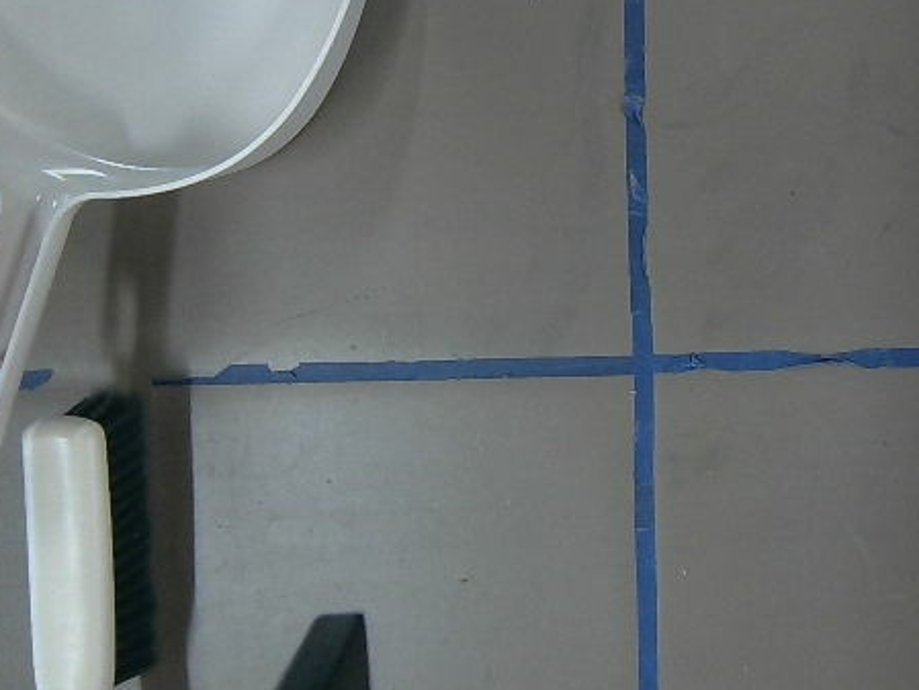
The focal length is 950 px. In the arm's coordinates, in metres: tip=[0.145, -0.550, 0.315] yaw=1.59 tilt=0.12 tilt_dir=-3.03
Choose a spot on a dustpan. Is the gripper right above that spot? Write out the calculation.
Dustpan: at (148, 23)
Where the gripper would land: (613, 406)
Offset right in the image ≈ -0.226 m
Offset up in the image ≈ 0.197 m
Image right, in the arm's axes = (cos(yaw), sin(yaw)) = (cos(1.59), sin(1.59)) = (-0.019, 1.000)
Image up, in the arm's axes = (-sin(yaw), cos(yaw)) = (-1.000, -0.019)
Move = offset right × image right + offset up × image up = -0.226 × (-0.019, 1.000) + 0.197 × (-1.000, -0.019) = (-0.193, -0.230) m
New position = tip + move = (0.145, -0.550) + (-0.193, -0.230) = (-0.048, -0.780) m
Distance to move = √((-0.193)² + (-0.230)²) = 0.300 m
Lined up (within 0.02 m)? 0.300 ≥ 0.02, so no
